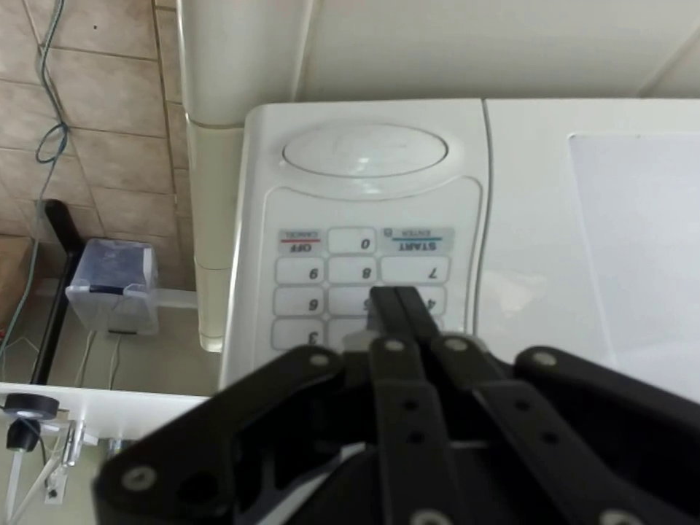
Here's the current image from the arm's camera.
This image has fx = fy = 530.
Estimate the real-world distance between the oval door button near (x=364, y=151) and the keypad near (x=299, y=300). (Unit: centimetres) Number only.
Answer:
6.7
What's the z-distance of the keypad from the camera, in centimetres? Number only.
Answer:
18.5
Say the depth of the START button near (x=416, y=246). (Unit: centimetres) Number only.
Answer:
19.0
How long does the oval door button near (x=364, y=151) measure from end to end, in centimetres? Number only.
Answer:
6.4
